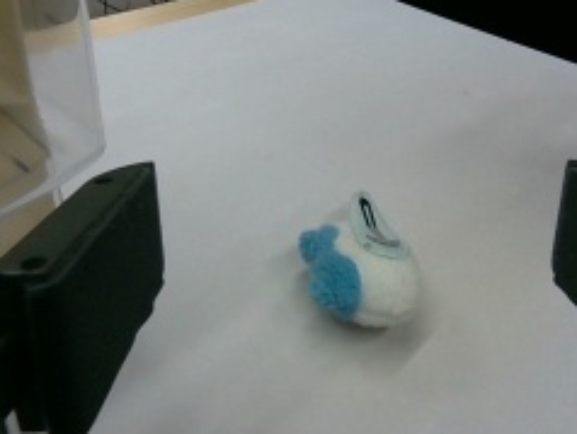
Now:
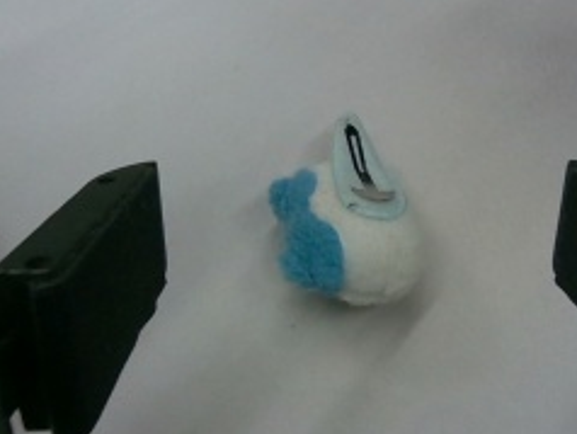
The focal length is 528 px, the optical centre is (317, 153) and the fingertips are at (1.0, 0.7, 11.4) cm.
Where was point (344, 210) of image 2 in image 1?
[361, 249]
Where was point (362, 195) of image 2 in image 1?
[375, 240]
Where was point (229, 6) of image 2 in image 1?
[263, 111]
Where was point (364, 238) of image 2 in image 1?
[377, 269]
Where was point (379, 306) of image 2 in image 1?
[387, 331]
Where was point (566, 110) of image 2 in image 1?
[538, 207]
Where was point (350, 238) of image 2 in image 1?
[366, 268]
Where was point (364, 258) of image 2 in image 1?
[377, 283]
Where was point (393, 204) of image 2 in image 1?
[399, 249]
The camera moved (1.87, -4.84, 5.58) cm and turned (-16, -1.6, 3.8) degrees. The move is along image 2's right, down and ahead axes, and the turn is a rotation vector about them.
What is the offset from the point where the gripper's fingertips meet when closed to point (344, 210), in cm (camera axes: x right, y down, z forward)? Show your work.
Same point in image 1: (361, 249)
Lens distortion: small
Without the rotation = (361, 249) rotated by (16, 1.6, -3.8) degrees = (377, 97)
Disparity in y = 97 - 210 = -113 px
Pixels from centre = 97 - 153 = -56 px
Depth = (focal length * move down - pixels from centre * move ahead) / disparity = (528 * (-4.84) - (-56) * 5.58) / (-113) = (-2555.52 - (-312.48)) / (-113) = -2243.04 / (-113) = 19.8 cm
Right of the camera = (x - centre x) * depth / focal length = (344 - 317) * 19.8 / 528 = 1.0 cm
Down from the camera = (y - centre y) * depth / focal length = (210 - 153) * 19.8 / 528 = 2.1 cm
Offset = (right, down, depth) - fingertips = (1.0, 2.1, 19.8) - (1.0, 0.7, 11.4) = (0.0, 1.4, 8.4) cm
Is that point where the fingertips would close? no
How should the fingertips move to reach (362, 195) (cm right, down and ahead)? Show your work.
Same point in image 1: (375, 240)
Lens distortion: small
Without the rotation = (375, 240) rotated by (16, 1.6, -3.8) degrees = (390, 87)
Disparity in y = 87 - 195 = -108 px
Pixels from centre = 87 - 153 = -66 px
Depth = (focal length * move down - pixels from centre * move ahead) / disparity = (528 * (-4.84) - (-66) * 5.58) / (-108) = (-2555.52 - (-368.28)) / (-108) = -2187.24 / (-108) = 20.3 cm
Right of the camera = (x - centre x) * depth / focal length = (362 - 317) * 20.3 / 528 = 1.7 cm
Down from the camera = (y - centre y) * depth / focal length = (195 - 153) * 20.3 / 528 = 1.6 cm
Offset = (right, down, depth) - fingertips = (1.7, 1.6, 20.3) - (1.0, 0.7, 11.4) = (0.7, 0.9, 8.9) cm
Is that point where the fingertips would close? no
